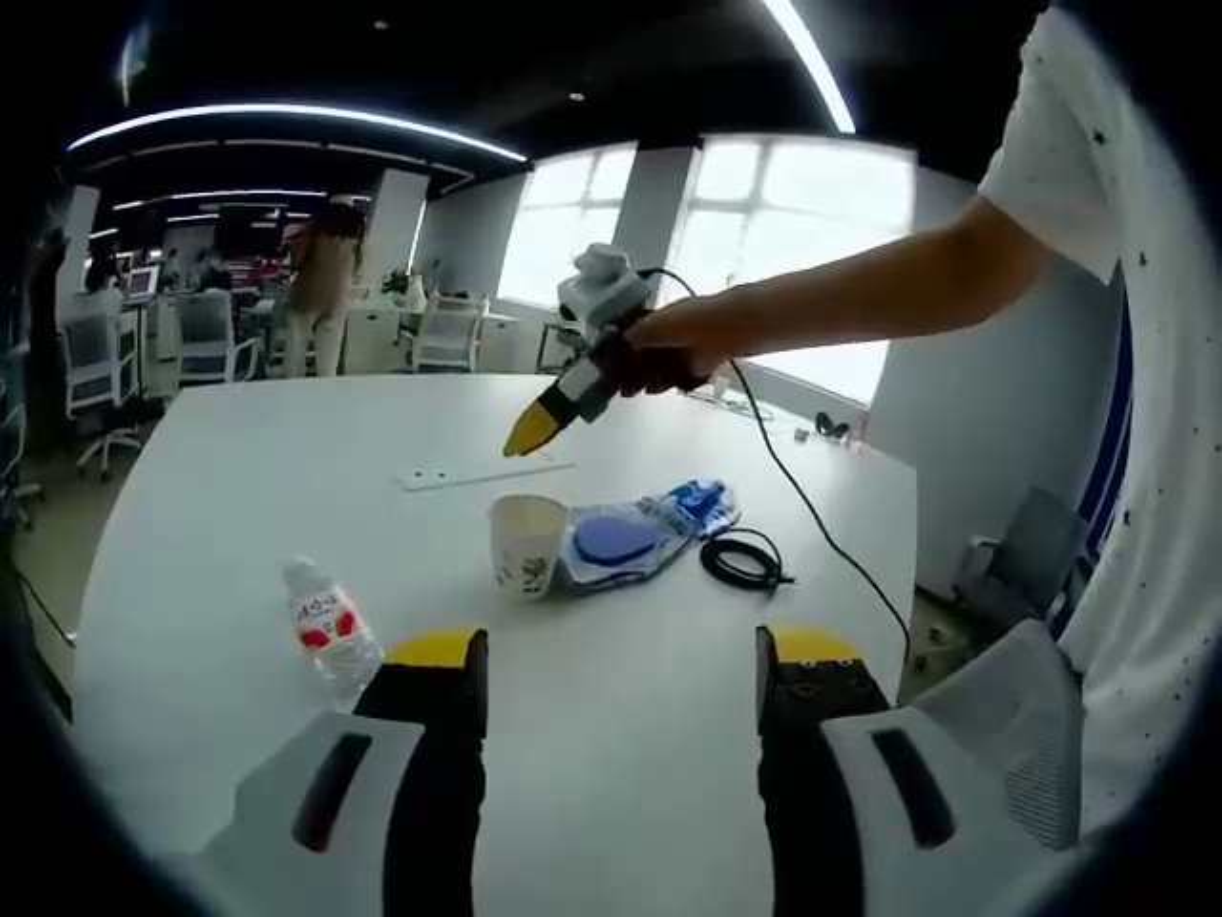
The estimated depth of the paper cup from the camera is 0.31 m.
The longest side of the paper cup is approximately 0.10 m.
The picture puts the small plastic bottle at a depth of 0.18 m.
